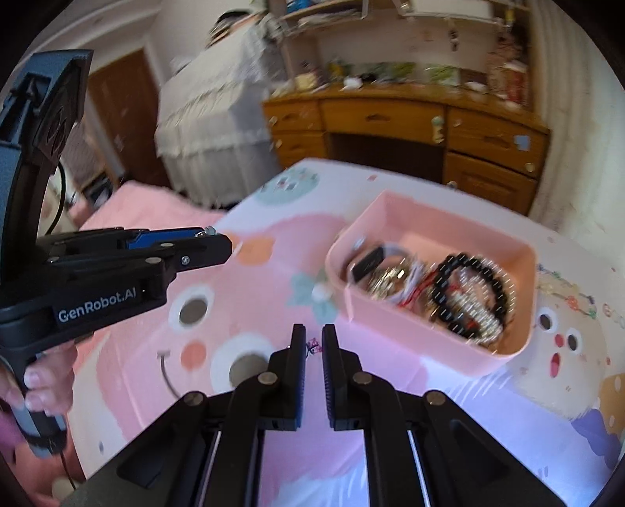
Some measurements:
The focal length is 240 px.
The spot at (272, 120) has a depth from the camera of 1037mm.
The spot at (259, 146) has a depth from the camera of 1193mm.
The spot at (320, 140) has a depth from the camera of 967mm.
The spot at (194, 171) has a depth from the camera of 1566mm.
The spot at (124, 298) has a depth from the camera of 62mm.
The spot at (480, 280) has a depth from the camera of 192mm.
